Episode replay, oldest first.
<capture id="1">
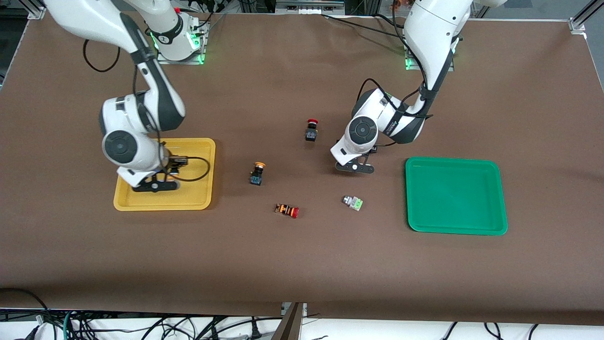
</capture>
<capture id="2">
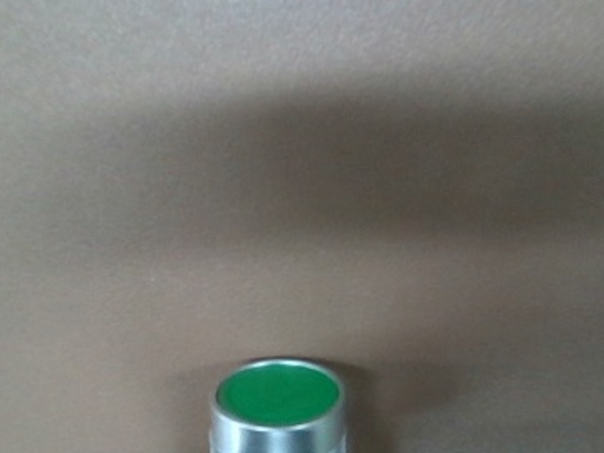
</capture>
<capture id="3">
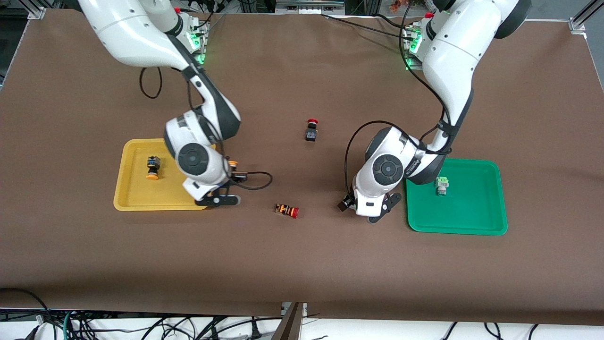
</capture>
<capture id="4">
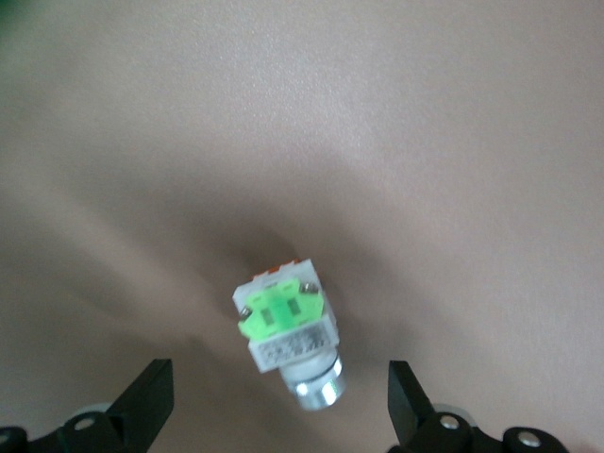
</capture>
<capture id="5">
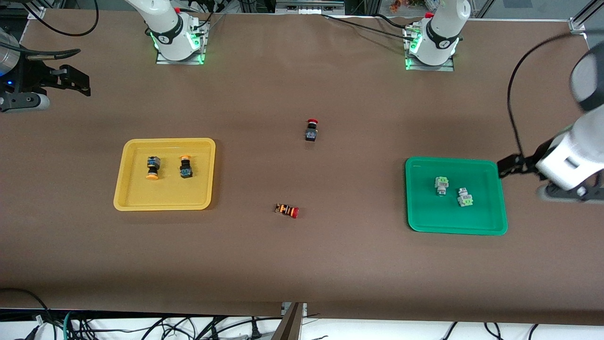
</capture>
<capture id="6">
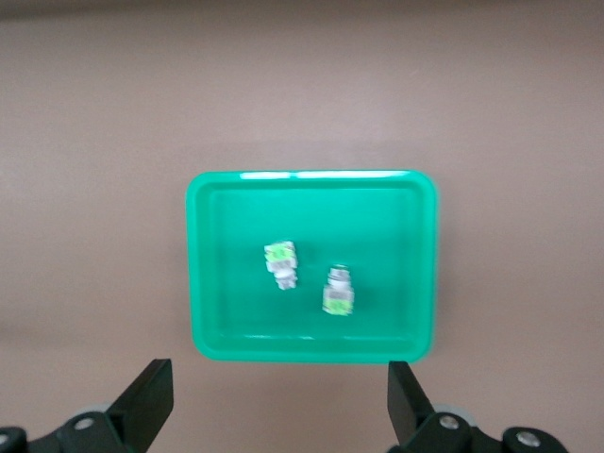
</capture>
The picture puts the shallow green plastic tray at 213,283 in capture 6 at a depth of 522 mm.
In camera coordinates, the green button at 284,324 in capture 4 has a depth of 154 mm.
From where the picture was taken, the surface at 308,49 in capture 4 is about 154 mm away.
